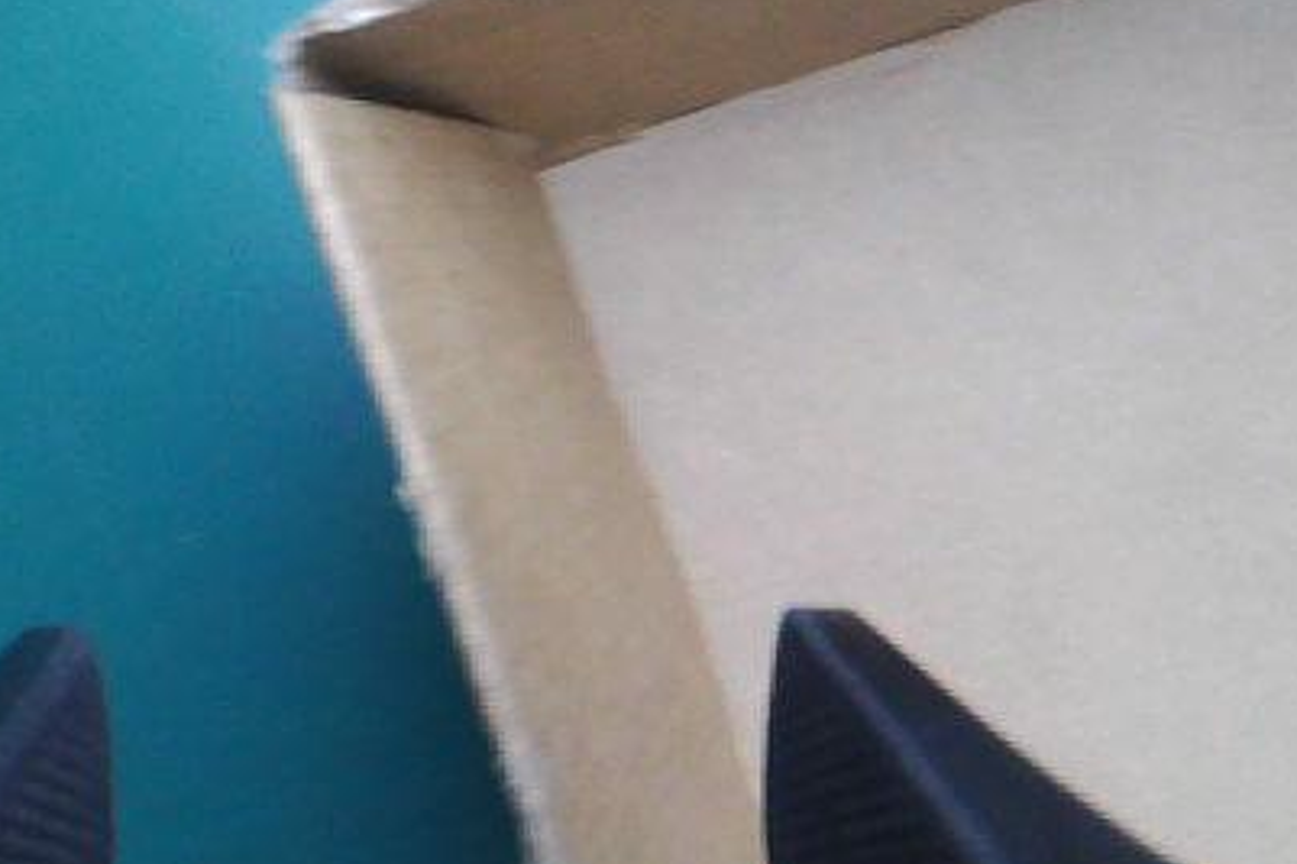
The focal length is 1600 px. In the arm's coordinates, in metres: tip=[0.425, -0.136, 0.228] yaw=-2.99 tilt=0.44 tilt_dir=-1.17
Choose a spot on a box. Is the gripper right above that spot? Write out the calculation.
Box: pixel (936, 224)
Spot straight below the gripper: (536, 554)
Offset right in the picture ≈ 0.065 m
Offset up in the picture ≈ 0.052 m
Picture right, in the arm's axes = (cos(yaw), sin(yaw)) = (cos(-2.99), sin(-2.99)) = (-0.989, -0.151)
Picture up, in the arm's axes = (-sin(yaw), cos(yaw)) = (0.151, -0.989)
Move = offset right × picture right + offset up × picture up = 0.065 × (-0.989, -0.151) + 0.052 × (0.151, -0.989) = (-0.056, -0.061) m
New position = tip + move = (0.425, -0.136) + (-0.056, -0.061) = (0.369, -0.197) m
Length of the move = √((-0.056)² + (-0.061)²) = 0.083 m
Lined up (within 0.02 m)? 0.083 ≥ 0.02, so no
